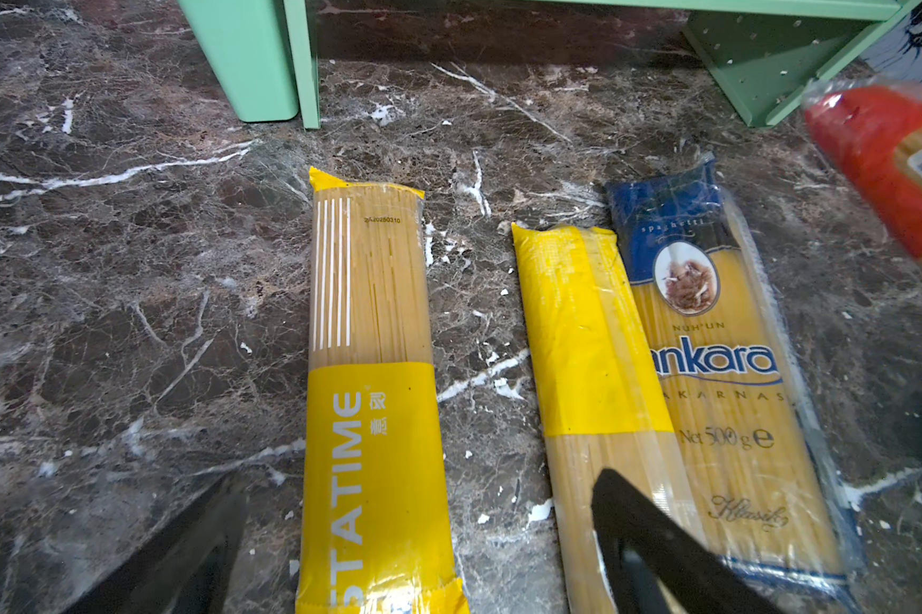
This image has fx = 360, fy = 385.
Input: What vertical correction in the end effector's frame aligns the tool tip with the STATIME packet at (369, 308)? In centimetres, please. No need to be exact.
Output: 3 centimetres down.
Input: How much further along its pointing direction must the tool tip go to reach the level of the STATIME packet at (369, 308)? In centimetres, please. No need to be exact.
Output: 14 centimetres.
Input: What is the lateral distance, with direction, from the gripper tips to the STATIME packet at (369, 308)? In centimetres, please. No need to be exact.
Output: 3 centimetres left.
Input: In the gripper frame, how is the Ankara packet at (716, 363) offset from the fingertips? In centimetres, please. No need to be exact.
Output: 20 centimetres right, then 6 centimetres down, then 12 centimetres forward.
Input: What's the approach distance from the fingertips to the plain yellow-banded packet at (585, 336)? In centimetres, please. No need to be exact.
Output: 14 centimetres.
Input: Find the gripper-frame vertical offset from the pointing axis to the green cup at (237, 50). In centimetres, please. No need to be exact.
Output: 11 centimetres up.
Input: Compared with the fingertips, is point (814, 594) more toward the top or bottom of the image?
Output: Bottom.
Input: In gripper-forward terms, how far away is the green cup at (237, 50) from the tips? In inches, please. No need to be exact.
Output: 10 inches.
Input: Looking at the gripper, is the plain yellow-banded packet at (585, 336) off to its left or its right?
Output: Right.
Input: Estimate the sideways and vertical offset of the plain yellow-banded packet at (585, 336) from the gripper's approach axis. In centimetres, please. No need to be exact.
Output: 12 centimetres right, then 5 centimetres down.
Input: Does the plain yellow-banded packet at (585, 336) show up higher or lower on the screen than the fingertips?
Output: Higher.
